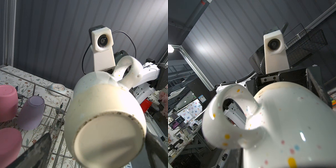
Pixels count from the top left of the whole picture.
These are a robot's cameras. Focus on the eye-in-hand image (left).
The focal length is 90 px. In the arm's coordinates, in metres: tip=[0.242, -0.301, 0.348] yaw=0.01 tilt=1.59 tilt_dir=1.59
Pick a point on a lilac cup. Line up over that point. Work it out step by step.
Lilac cup: pixel (31, 113)
Where the gripper would land: (97, 138)
Offset right in the picture ≈ -0.154 m
Offset up in the picture ≈ 0.185 m
Picture right, in the arm's axes = (cos(yaw), sin(yaw)) = (cos(0.01), sin(0.01)) = (1.000, 0.010)
Picture up, in the arm's axes = (-sin(yaw), cos(yaw)) = (-0.010, 1.000)
Move = offset right · picture right + offset up · picture up = -0.154 · (1.000, 0.010) + 0.185 · (-0.010, 1.000) = (-0.156, 0.183) m
New position = tip + move = (0.242, -0.301) + (-0.156, 0.183) = (0.086, -0.118) m
Length of the move = √((-0.156)² + 0.183²) = 0.240 m
Lined up already (within 0.02 m)? 0.240 ≥ 0.02, so no
